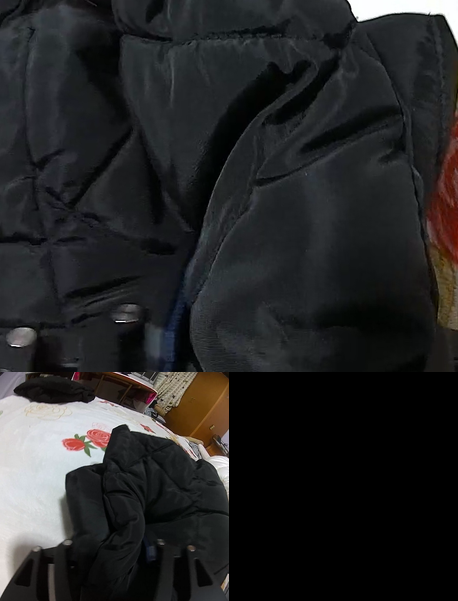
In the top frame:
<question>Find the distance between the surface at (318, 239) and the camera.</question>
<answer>The depth is 0.080 m.</answer>
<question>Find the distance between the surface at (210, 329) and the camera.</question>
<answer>The depth is 0.081 m.</answer>
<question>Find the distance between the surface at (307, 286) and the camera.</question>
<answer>The depth is 0.076 m.</answer>
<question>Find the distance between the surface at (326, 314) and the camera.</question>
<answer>The depth is 0.073 m.</answer>
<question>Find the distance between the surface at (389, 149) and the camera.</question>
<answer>The depth is 0.085 m.</answer>
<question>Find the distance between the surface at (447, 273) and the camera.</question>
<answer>The depth is 0.109 m.</answer>
